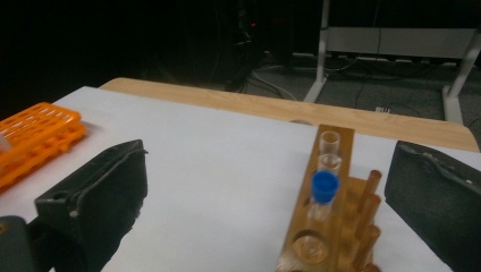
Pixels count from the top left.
I need the orange rack @ (41, 133) at the long wooden test-tube rack @ (347, 234). Do I move it left or right in the picture? Answer: Right.
To reach the blue cap @ (325, 184), does the orange rack @ (41, 133) need to go left or right, judging by the image? Answer: Right.
Is the blue cap @ (325, 184) narrow enough for the robot's fingers, which open to 1.3 in? Answer yes or no. Answer: Yes.
In the photo, compared with the orange rack @ (41, 133), is the long wooden test-tube rack @ (347, 234) down or up? Answer: Down.
Picture-wise, is the blue cap @ (325, 184) up or down from the orange rack @ (41, 133)? Answer: Down.
Suppose the long wooden test-tube rack @ (347, 234) doesn't move. Would the blue cap @ (325, 184) have to travel farther from the camera or closer to the camera to reach it? Answer: Farther.
